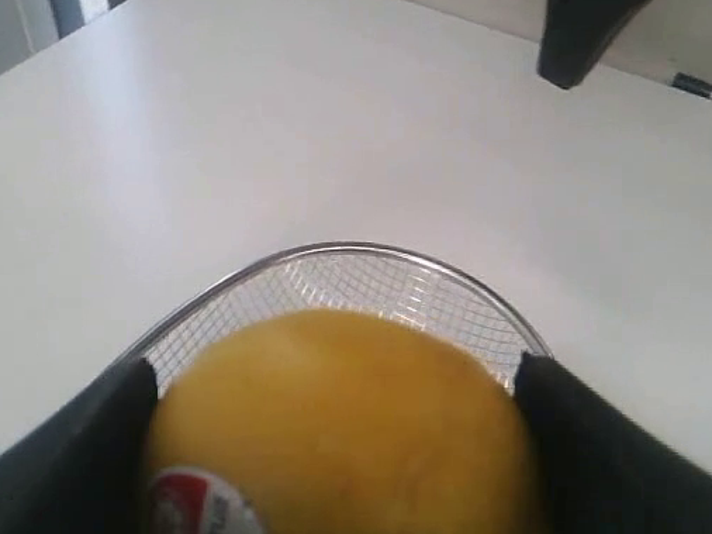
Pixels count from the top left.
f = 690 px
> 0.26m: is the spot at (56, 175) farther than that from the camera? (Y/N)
Y
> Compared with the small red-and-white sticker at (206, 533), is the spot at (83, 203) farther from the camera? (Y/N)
Y
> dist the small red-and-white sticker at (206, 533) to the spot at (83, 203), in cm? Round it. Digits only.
43
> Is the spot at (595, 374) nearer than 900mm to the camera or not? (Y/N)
Y
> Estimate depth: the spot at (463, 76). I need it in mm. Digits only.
612
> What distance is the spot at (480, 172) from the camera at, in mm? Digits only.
523
